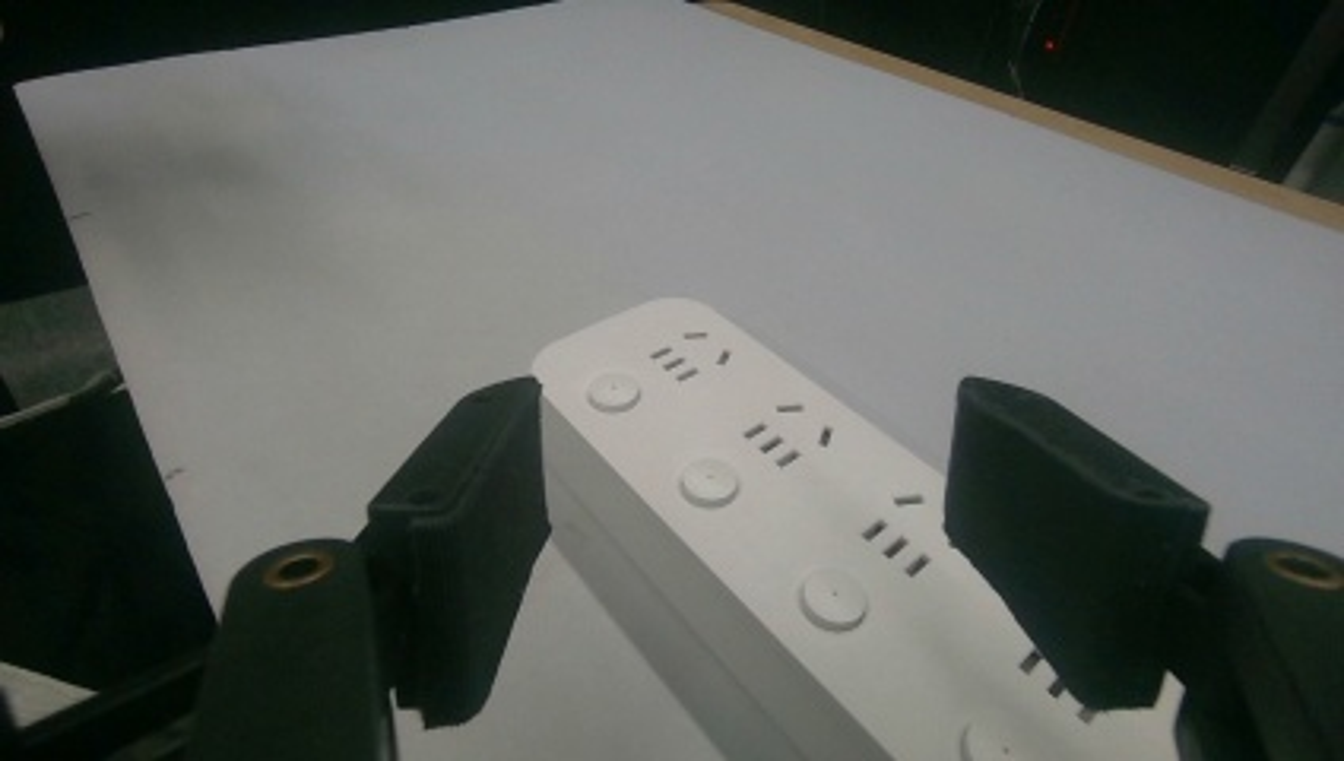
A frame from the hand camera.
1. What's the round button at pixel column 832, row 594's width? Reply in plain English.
Approximately 1.5 centimetres.
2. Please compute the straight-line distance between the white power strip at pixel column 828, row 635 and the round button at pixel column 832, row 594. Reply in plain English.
Around 0.9 centimetres.
